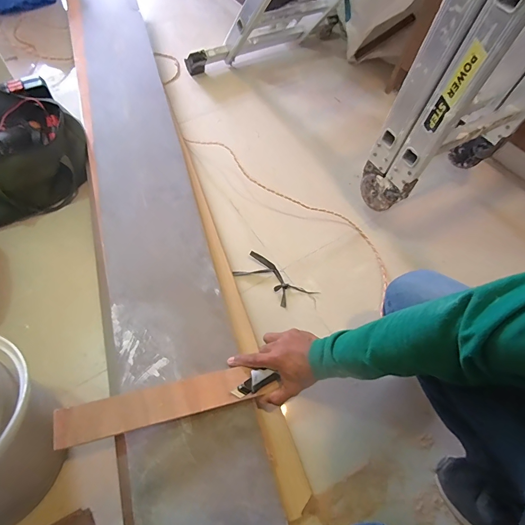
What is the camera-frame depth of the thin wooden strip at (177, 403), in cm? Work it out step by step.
Opposite edges: (53, 442), (275, 383)
True span parallel to the image plane ~ 37.1 cm
Apparent span = sqrt((275 - 53)**2 + (442 - 383)**2) = 230 px
Focal length ~ 330 px
Depth = focal length * true span / apparent span = 330 * 37.1 / 230 = 53.2 cm
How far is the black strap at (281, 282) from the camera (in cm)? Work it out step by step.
Opposite edges: (250, 251), (316, 294)
True span parallel to the image plane ~ 18.5 cm
Apparent span = sqrt((316 - 250)**2 + (294 - 251)**2) = 79 px
Depth = focal length * true span / apparent span = 330 * 18.5 / 79 = 77.3 cm
